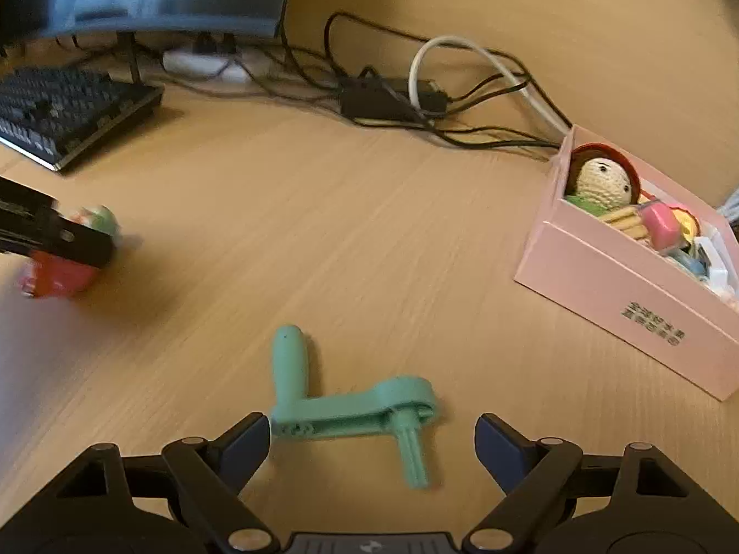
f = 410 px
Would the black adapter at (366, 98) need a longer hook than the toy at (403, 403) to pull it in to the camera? yes
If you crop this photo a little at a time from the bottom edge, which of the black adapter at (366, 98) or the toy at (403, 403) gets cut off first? the toy
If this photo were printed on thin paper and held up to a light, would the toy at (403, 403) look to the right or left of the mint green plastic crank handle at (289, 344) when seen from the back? left
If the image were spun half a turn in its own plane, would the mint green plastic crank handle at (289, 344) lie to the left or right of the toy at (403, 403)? right
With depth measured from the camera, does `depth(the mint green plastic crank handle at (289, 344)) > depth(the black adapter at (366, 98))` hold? no
